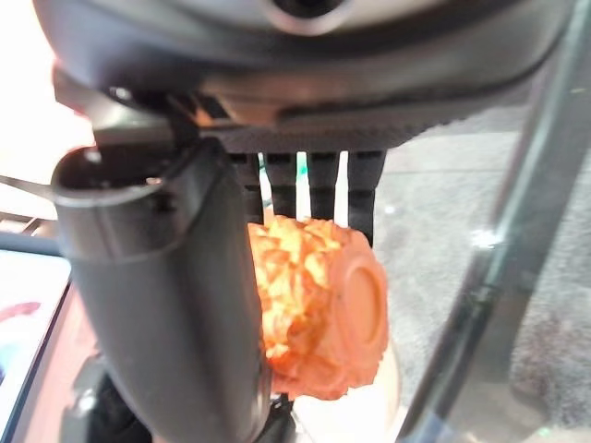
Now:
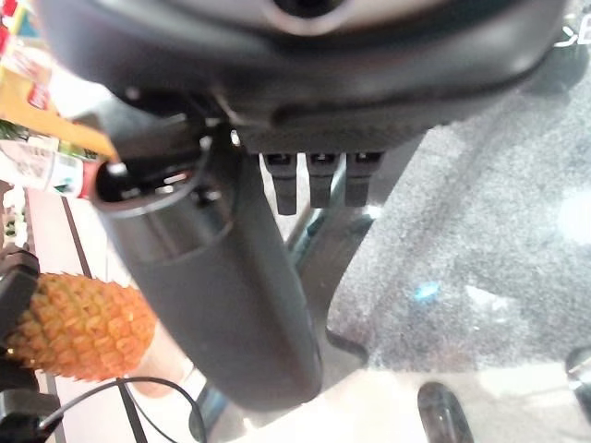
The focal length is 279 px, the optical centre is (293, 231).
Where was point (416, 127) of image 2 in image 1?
on the gripper
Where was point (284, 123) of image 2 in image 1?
on the gripper
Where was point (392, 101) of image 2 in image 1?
on the gripper
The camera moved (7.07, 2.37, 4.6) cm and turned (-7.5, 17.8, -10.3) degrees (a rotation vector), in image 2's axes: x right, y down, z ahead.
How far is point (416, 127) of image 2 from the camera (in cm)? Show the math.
Match in image 1: it moves with the camera, so can't triangulate
Depth ~ 6.2 cm
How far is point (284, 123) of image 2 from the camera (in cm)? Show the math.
Match in image 1: it moves with the camera, so can't triangulate
Depth ~ 5.7 cm
